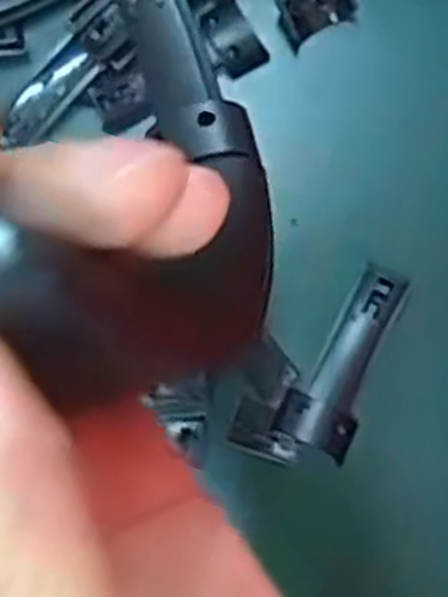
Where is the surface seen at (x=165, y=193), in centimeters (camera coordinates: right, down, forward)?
(-0.7, -1.3, 12.6)

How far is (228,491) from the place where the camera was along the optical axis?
35.4 centimetres

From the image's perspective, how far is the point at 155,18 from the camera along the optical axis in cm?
23.5

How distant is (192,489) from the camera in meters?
0.19

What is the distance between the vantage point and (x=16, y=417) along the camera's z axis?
0.395 ft

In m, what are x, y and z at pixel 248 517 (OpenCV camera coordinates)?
(0.008, 0.071, 0.350)

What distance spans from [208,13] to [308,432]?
143mm

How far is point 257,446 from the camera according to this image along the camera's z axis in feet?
1.10

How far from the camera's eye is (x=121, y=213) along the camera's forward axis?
0.413 feet

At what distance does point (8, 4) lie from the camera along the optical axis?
333 mm

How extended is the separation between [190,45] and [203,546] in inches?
4.41

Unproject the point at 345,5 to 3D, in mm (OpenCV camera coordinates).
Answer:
(42, -100, 337)

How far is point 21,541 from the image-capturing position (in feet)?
0.39

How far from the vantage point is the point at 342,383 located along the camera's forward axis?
0.33m
